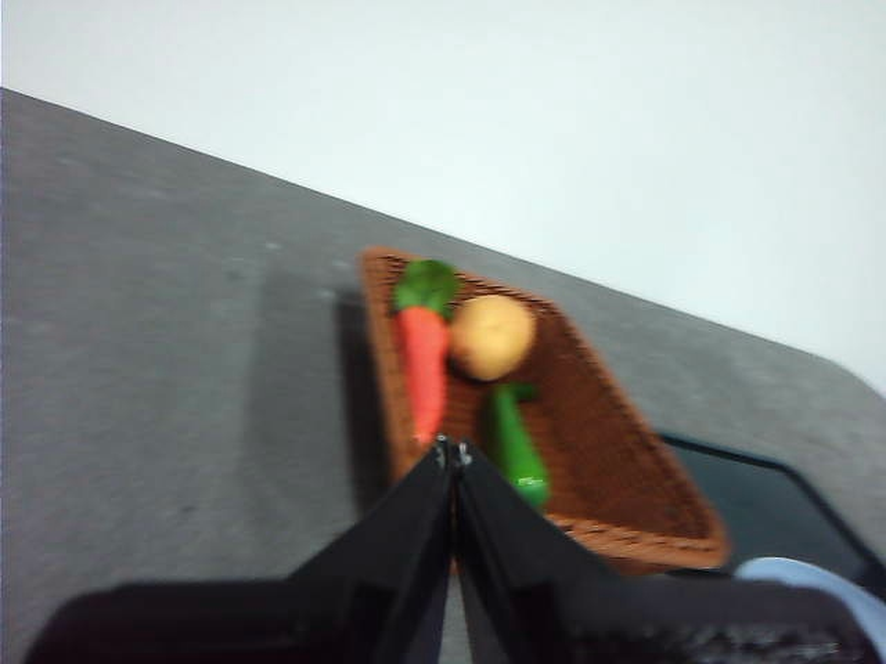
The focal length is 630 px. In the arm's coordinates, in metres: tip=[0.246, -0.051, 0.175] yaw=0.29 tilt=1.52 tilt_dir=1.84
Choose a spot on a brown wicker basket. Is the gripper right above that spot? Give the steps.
Brown wicker basket: pixel (609, 531)
Spot straight below the gripper: below the image
Offset right in the image ≈ 0.124 m
Offset up in the image ≈ 0.133 m
Image right, in the arm's axes = (cos(yaw), sin(yaw)) = (cos(0.29), sin(0.29)) = (0.958, 0.286)
Image up, in the arm's axes = (-sin(yaw), cos(yaw)) = (-0.286, 0.958)
Move = offset right · image right + offset up · image up = 0.124 · (0.958, 0.286) + 0.133 · (-0.286, 0.958) = (0.081, 0.163) m
Goal = tip + move = (0.246, -0.051) + (0.081, 0.163) = (0.327, 0.112) m
Distance to move = √(0.081² + 0.163²) = 0.182 m
Lined up (within 0.02 m)? 0.182 ≥ 0.02, so no
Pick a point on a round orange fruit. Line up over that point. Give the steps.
Round orange fruit: pixel (492, 336)
Spot straight below the gripper: below the image
Offset right in the image ≈ 0.068 m
Offset up in the image ≈ 0.308 m
Image right, in the arm's axes = (cos(yaw), sin(yaw)) = (cos(0.29), sin(0.29)) = (0.958, 0.286)
Image up, in the arm's axes = (-sin(yaw), cos(yaw)) = (-0.286, 0.958)
Move = offset right · image right + offset up · image up = 0.068 · (0.958, 0.286) + 0.308 · (-0.286, 0.958) = (-0.023, 0.315) m
Goal = tip + move = (0.246, -0.051) + (-0.023, 0.315) = (0.223, 0.264) m
Distance to move = √((-0.023)² + 0.315²) = 0.316 m
Already lined up (within 0.02 m)? 0.316 ≥ 0.02, so no
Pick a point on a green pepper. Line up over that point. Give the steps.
Green pepper: pixel (515, 443)
Spot straight below the gripper: below the image
Offset right in the image ≈ 0.088 m
Offset up in the image ≈ 0.210 m
Image right, in the arm's axes = (cos(yaw), sin(yaw)) = (cos(0.29), sin(0.29)) = (0.958, 0.286)
Image up, in the arm's axes = (-sin(yaw), cos(yaw)) = (-0.286, 0.958)
Move = offset right · image right + offset up · image up = 0.088 · (0.958, 0.286) + 0.210 · (-0.286, 0.958) = (0.024, 0.226) m
Goal = tip + move = (0.246, -0.051) + (0.024, 0.226) = (0.270, 0.175) m
Distance to move = √(0.024² + 0.226²) = 0.227 m
Already lined up (within 0.02 m)? 0.227 ≥ 0.02, so no
